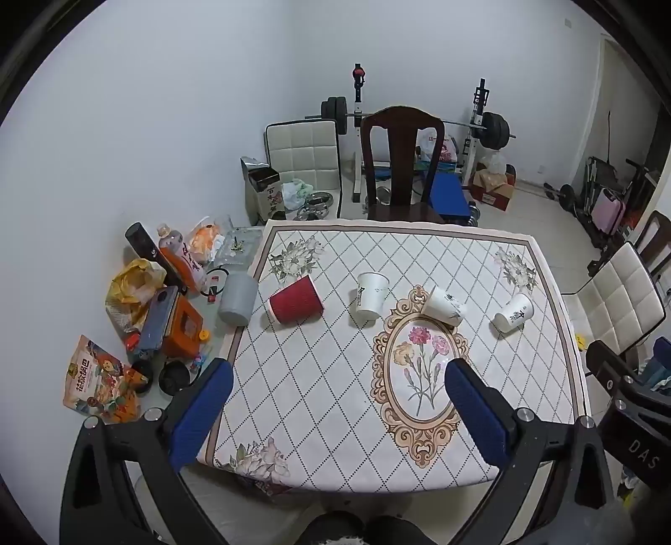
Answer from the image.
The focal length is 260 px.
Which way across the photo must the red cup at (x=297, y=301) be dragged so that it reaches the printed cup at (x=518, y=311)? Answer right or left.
right
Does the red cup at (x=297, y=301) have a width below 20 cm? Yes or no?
yes
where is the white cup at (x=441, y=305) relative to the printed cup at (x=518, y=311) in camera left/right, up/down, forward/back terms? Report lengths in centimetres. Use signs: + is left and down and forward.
20.2, -1.8, 2.2
